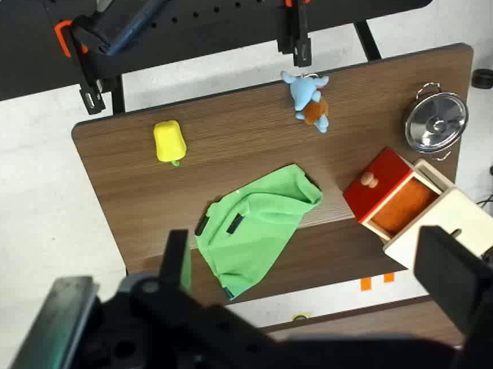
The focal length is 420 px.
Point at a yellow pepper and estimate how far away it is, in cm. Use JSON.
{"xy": [169, 141], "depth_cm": 64.4}
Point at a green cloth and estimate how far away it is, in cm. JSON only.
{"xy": [257, 225], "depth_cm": 77.7}
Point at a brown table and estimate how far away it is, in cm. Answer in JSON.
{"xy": [234, 129], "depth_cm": 67.4}
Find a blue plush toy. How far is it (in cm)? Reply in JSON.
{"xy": [304, 94], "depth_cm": 61.3}
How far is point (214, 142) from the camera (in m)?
0.68
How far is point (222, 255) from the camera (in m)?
0.81
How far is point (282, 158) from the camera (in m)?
0.71
